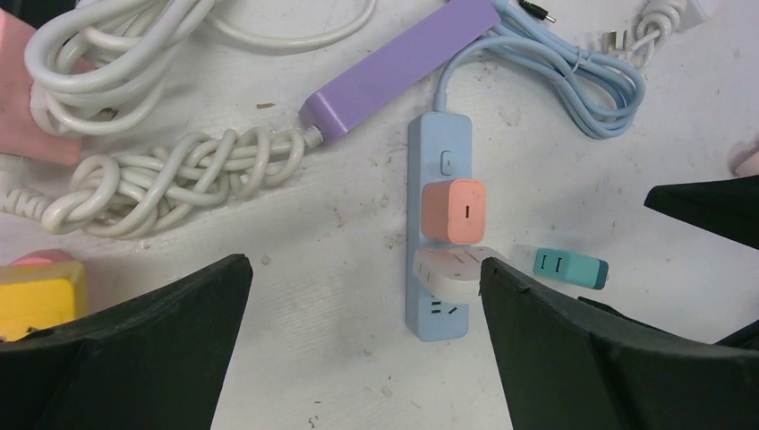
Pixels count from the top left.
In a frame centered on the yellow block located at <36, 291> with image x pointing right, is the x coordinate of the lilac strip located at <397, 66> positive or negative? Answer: positive
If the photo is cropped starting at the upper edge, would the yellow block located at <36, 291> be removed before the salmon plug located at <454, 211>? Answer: no
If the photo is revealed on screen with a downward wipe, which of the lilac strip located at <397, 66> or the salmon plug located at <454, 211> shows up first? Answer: the lilac strip
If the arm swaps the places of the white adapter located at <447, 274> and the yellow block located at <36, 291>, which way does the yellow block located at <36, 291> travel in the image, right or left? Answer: right
